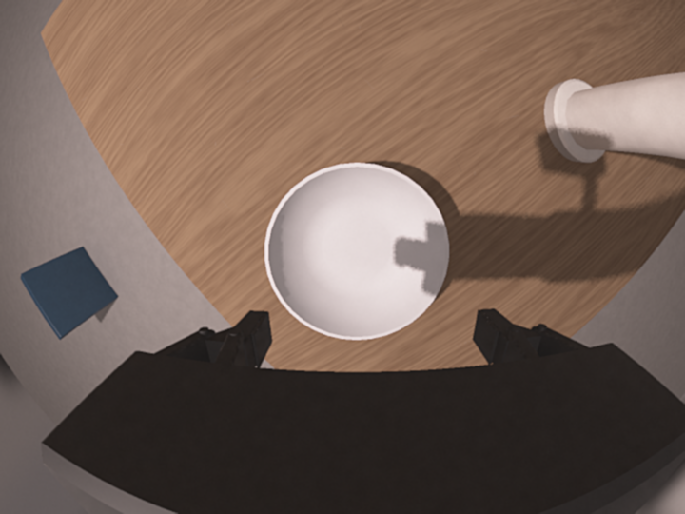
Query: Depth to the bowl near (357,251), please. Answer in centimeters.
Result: ~27.4 centimeters.
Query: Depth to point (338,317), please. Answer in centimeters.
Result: ~27.4 centimeters.
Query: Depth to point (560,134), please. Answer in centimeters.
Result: ~21.6 centimeters.
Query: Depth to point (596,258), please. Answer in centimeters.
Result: ~27.1 centimeters.
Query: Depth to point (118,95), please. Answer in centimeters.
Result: ~23.1 centimeters.
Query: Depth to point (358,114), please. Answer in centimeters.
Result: ~24.1 centimeters.
